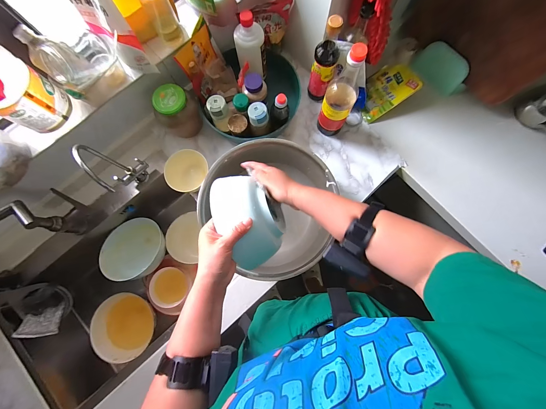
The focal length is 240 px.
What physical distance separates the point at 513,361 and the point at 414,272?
14.3 cm

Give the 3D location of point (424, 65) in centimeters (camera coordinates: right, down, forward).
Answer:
(46.7, -42.9, 73.6)

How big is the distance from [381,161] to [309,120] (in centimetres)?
24.6

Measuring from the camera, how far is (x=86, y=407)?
629 mm

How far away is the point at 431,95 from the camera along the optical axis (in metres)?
0.753

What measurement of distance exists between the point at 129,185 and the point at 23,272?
37.3cm

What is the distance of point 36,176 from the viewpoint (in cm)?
62.2

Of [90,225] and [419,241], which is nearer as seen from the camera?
[419,241]

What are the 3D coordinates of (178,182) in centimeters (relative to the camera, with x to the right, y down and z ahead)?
(-26.1, -6.0, 66.0)

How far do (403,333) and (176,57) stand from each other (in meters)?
0.685

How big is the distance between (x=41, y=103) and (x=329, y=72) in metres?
0.645

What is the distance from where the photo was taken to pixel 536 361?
18.5cm

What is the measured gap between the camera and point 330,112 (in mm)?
607

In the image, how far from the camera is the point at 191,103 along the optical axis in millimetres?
654

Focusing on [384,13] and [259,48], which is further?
[259,48]

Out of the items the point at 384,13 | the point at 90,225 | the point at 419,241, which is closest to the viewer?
the point at 419,241

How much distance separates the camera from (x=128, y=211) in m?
0.734

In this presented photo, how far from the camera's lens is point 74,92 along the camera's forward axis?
1.650ft

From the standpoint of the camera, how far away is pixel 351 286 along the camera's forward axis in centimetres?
137.0

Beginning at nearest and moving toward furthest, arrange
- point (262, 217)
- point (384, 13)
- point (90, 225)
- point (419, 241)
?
1. point (419, 241)
2. point (262, 217)
3. point (384, 13)
4. point (90, 225)

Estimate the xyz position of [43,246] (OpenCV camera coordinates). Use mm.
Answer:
(-675, 123, 706)

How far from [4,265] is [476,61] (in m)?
1.450
